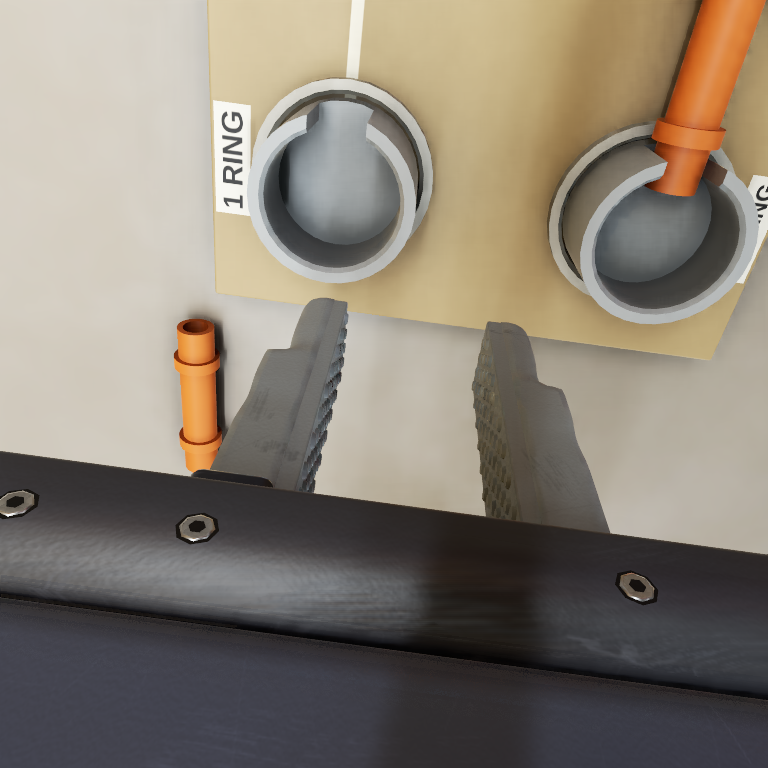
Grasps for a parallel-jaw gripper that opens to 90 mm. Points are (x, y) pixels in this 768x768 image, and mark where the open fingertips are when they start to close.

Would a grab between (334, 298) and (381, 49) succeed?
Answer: Yes

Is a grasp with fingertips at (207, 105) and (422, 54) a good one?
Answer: No

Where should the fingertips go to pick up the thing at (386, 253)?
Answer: [[242, 114], [442, 227]]

